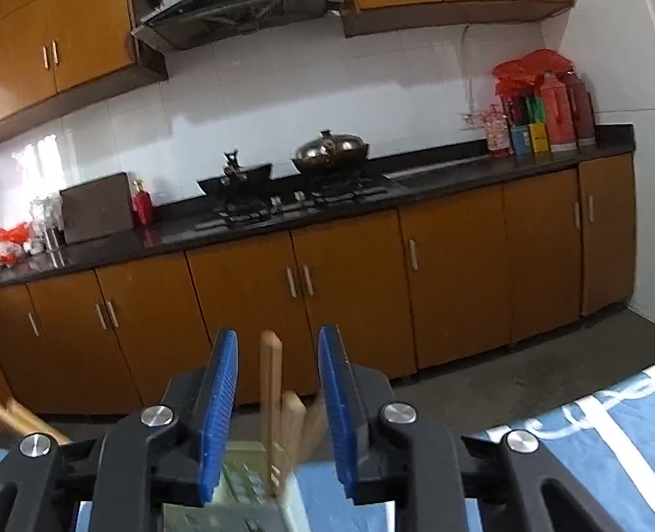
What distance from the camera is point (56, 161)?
1776mm

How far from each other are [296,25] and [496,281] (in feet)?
4.76

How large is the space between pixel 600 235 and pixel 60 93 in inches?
94.30

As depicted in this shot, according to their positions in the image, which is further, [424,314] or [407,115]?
[407,115]

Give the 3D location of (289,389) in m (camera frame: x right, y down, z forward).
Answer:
(-0.141, 0.487, 1.554)

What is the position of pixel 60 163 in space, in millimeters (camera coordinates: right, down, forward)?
(-1413, -529, 1780)

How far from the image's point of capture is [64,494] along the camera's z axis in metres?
0.06

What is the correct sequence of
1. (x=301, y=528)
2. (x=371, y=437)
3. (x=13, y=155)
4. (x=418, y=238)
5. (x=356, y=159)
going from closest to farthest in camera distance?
(x=371, y=437) < (x=301, y=528) < (x=418, y=238) < (x=356, y=159) < (x=13, y=155)

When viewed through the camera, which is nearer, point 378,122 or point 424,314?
point 424,314

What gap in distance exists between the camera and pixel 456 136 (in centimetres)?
187.8

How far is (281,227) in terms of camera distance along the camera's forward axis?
1.37 metres

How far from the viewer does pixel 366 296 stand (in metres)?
1.46

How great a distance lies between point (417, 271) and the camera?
144.8 centimetres

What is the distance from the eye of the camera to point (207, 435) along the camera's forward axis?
8.0cm

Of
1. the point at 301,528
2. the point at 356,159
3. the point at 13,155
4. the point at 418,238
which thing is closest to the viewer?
the point at 301,528

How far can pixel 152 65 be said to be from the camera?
152.2 cm

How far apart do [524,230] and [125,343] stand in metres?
1.61

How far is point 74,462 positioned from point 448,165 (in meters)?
1.89

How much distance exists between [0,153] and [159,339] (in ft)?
5.14

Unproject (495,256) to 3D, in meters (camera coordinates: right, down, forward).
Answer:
(0.638, -0.026, 1.454)

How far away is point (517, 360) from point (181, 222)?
156.4cm

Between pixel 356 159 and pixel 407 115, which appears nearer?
pixel 356 159

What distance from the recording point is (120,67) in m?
1.35
